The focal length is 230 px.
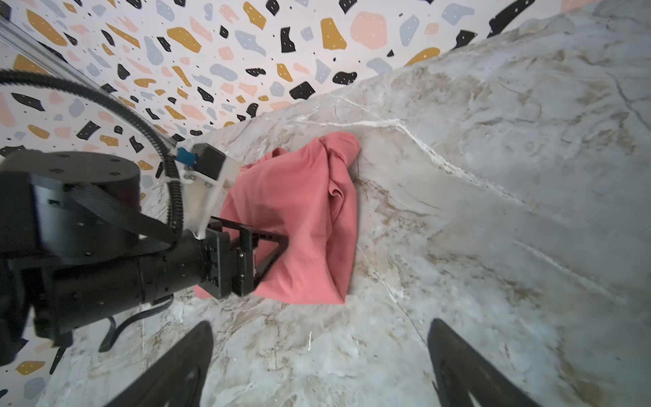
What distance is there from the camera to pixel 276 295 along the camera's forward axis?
10.68 inches

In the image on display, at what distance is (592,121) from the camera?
214 millimetres

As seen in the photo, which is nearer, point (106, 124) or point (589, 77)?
point (589, 77)

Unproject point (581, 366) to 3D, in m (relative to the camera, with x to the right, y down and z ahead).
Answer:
(0.177, 0.105, 0.155)

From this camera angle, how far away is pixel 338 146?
0.306m

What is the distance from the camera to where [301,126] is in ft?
1.442

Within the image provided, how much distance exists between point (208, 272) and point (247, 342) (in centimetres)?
11.2

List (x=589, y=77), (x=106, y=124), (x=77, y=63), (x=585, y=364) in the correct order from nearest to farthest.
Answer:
(x=585, y=364) < (x=589, y=77) < (x=77, y=63) < (x=106, y=124)

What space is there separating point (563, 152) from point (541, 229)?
0.255 feet

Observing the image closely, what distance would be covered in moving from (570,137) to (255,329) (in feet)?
1.282

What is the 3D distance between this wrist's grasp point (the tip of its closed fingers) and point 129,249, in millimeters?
170

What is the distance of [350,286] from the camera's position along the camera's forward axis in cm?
25.7

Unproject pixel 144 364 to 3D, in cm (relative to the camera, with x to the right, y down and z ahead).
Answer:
(-27.9, 24.3, 36.2)

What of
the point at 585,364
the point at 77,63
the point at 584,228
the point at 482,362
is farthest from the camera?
the point at 77,63

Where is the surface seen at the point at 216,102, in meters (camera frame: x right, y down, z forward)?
(-0.260, -0.231, 0.571)

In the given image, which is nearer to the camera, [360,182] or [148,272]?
[148,272]

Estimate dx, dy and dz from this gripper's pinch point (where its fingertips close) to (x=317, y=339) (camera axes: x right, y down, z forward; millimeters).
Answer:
(-2, 90, 154)

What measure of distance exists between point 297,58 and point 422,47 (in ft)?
0.720

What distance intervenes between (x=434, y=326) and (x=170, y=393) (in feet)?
0.306

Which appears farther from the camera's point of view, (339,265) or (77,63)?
(77,63)

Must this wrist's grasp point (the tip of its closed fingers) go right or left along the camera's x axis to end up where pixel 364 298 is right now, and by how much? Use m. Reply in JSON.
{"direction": "right", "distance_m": 0.048}

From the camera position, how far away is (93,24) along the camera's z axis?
1.488ft

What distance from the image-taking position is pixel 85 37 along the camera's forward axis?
0.483 m

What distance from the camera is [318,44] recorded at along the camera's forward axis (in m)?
0.403

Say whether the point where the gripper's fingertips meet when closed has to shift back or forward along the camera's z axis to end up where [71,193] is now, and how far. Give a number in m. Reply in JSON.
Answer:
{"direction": "forward", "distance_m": 0.045}

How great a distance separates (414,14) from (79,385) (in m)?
0.824

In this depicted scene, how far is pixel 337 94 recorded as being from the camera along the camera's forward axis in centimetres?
42.8
